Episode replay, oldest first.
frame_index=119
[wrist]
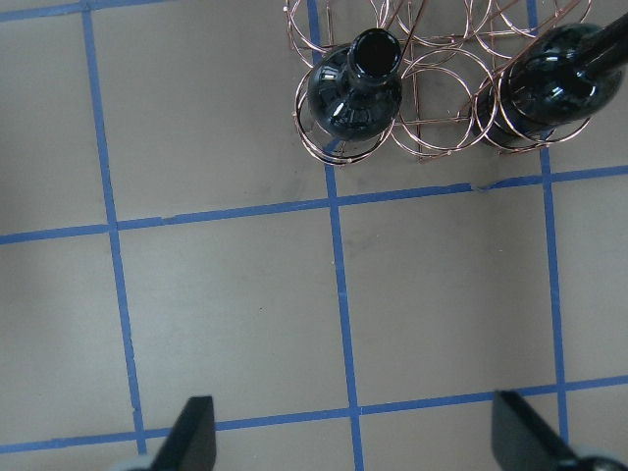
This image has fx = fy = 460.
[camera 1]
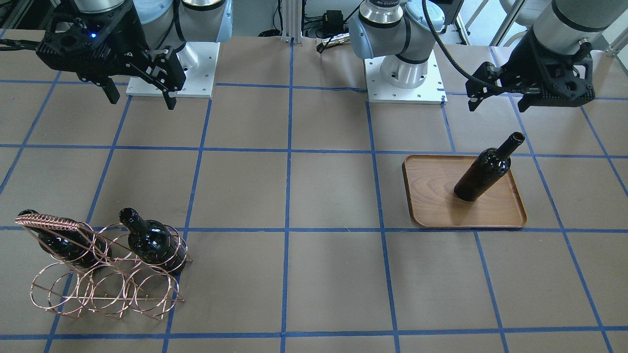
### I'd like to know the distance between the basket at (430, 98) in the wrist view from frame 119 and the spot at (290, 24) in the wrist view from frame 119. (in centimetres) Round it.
around 17 centimeters

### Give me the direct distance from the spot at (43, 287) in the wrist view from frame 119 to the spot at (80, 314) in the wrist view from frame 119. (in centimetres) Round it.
around 5 centimeters

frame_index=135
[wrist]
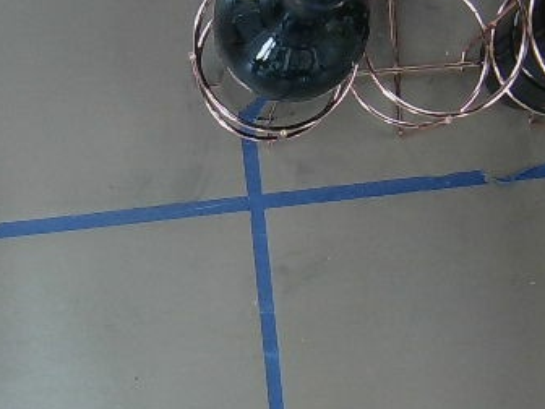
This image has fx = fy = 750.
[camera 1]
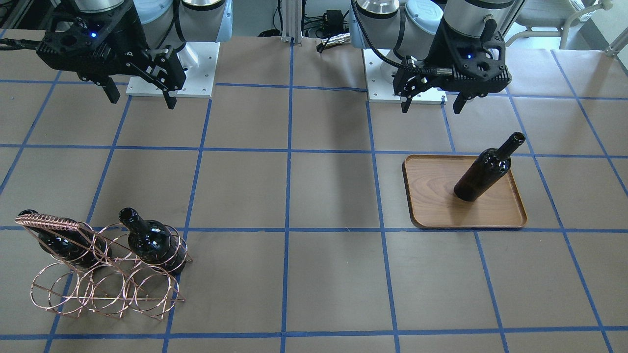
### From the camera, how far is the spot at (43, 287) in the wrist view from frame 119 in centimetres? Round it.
around 51 centimeters

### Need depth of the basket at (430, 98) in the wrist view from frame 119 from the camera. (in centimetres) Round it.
around 50 centimeters

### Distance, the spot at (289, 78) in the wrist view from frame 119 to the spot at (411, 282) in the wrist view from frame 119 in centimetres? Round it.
around 26 centimeters

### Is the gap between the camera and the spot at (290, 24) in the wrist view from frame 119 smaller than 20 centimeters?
no

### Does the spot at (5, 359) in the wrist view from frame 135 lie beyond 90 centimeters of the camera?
no

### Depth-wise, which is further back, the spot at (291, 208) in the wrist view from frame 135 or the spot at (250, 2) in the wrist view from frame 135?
the spot at (291, 208) in the wrist view from frame 135

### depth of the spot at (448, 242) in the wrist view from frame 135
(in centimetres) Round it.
around 51 centimeters

